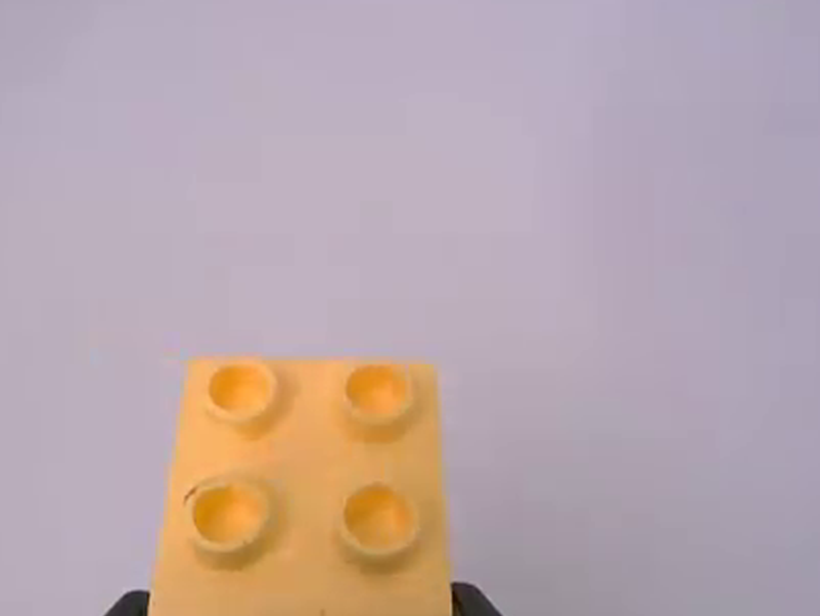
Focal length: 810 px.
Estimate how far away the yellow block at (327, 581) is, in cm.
8.5
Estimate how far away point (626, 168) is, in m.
0.251
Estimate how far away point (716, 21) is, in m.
0.263
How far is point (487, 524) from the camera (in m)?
0.222
